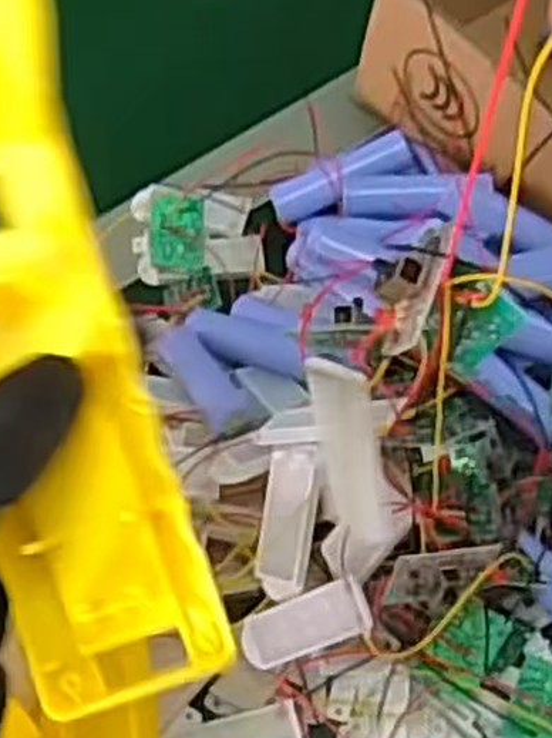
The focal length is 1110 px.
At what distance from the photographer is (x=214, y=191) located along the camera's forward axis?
52.4 cm

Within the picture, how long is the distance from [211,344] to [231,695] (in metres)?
0.144

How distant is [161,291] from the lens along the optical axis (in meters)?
0.520

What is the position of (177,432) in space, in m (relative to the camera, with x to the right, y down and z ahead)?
(-0.040, 0.026, 0.450)

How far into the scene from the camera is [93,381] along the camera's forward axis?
237 mm

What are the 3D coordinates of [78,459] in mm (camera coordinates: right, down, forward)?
(-43, 20, 240)

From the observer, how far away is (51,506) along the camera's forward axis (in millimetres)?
239

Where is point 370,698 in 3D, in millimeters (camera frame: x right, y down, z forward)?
(36, 125, 412)

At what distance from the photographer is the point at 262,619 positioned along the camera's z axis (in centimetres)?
40.2

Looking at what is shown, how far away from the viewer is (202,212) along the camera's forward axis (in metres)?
0.521

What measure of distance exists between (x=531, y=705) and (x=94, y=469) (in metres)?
0.237

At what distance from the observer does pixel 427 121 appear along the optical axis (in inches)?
20.18

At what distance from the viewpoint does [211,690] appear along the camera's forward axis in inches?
16.56

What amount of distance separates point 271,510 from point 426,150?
205 millimetres

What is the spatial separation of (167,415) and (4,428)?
23.2 centimetres

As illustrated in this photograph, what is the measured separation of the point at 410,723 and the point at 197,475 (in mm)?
123

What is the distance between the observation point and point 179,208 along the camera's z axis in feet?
1.701
